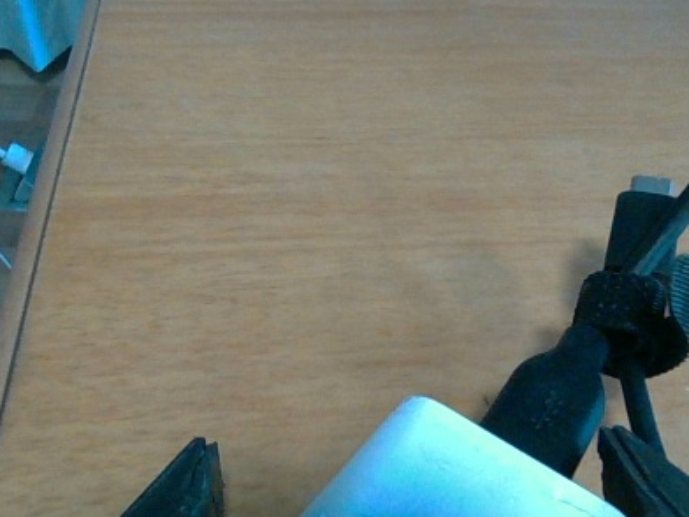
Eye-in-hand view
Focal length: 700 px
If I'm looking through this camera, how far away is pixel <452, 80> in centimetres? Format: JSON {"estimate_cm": 26.4}
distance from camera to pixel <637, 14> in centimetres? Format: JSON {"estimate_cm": 33.5}
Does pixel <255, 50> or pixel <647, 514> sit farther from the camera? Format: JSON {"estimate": "pixel <255, 50>"}
